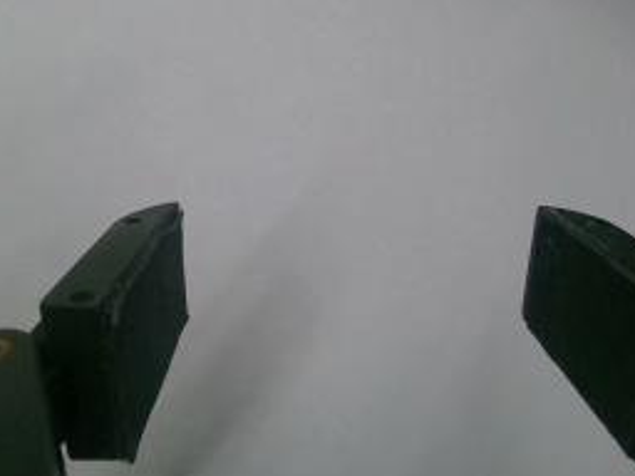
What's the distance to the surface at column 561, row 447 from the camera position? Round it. 17 cm.
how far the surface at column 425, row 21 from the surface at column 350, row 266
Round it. 13 cm.
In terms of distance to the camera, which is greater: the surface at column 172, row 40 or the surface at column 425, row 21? The surface at column 425, row 21.
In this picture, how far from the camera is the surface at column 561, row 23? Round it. 27 cm.
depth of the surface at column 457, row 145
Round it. 21 cm.
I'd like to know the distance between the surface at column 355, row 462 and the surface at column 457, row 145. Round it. 13 cm.
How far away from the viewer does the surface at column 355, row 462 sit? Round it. 15 cm.
